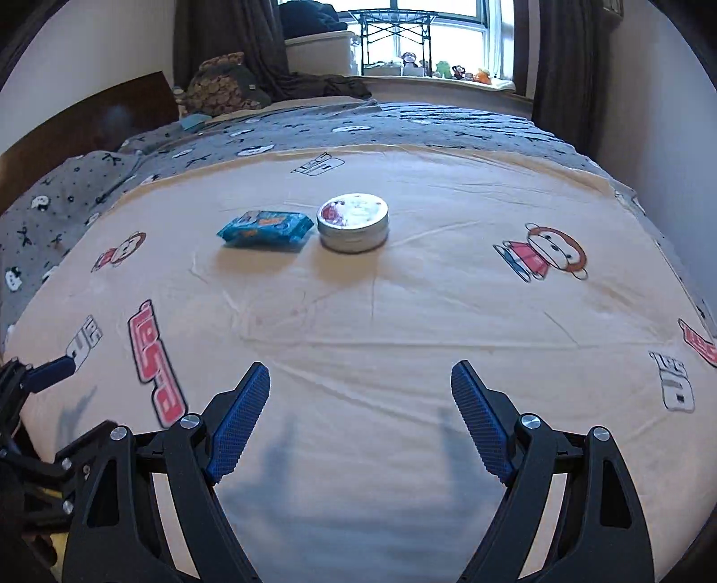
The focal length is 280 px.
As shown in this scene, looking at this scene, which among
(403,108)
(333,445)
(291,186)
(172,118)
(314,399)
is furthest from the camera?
(172,118)

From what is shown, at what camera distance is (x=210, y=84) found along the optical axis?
1075 millimetres

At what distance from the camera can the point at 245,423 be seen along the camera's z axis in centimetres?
8.8

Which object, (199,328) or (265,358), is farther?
(199,328)

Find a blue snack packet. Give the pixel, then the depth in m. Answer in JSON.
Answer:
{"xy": [265, 229], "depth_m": 0.250}

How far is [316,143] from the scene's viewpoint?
50.4 centimetres

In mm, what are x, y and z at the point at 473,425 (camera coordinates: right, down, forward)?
(43, 48, 87)

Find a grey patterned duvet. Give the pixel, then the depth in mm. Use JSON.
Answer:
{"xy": [403, 121], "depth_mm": 612}

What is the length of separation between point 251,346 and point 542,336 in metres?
0.214

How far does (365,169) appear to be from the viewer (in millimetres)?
387

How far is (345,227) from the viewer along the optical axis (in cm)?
23.4

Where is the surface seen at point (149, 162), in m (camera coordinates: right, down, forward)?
(-0.779, -0.497, 0.725)

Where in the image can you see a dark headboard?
(90, 121)

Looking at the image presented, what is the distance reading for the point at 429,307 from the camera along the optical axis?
19.9 cm

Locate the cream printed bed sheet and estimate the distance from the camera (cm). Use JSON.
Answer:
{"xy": [403, 305], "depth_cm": 20.3}

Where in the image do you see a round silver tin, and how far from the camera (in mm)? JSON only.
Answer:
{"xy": [353, 222], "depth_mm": 238}

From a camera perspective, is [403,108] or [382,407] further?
[403,108]

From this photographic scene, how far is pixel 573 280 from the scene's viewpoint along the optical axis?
0.681 feet

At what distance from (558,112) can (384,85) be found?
0.979 meters

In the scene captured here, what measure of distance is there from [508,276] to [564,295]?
0.058m

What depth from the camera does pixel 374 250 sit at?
250mm

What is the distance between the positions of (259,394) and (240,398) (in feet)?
0.061
